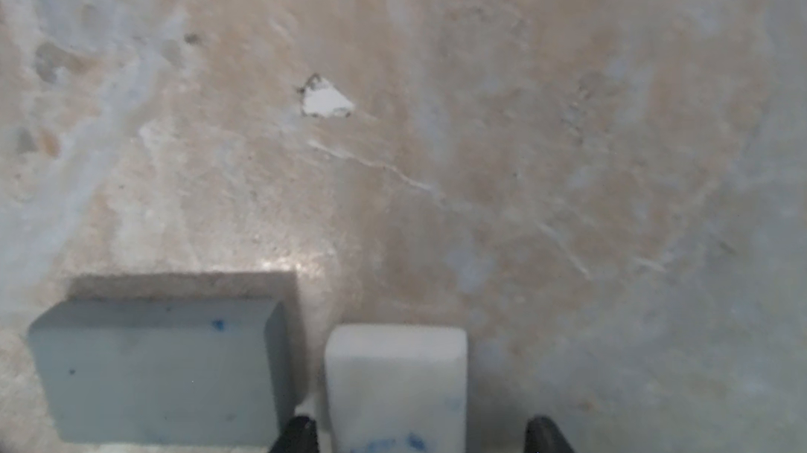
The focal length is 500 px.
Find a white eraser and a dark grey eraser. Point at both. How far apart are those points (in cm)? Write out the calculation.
White eraser: at (394, 370), depth ≈ 8.8 cm
Dark grey eraser: at (161, 373), depth ≈ 9.0 cm
Gap in the image plane ≈ 4.2 cm
Depth gap = 9.0 − 8.8 = 0.2 cm
Total distance = √(gap in the image plane² + depth gap²) = √(4.2² + 0.2²) = 4.2 cm
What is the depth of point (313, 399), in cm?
10.1
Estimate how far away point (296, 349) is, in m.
0.098
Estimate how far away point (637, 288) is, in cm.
9.0
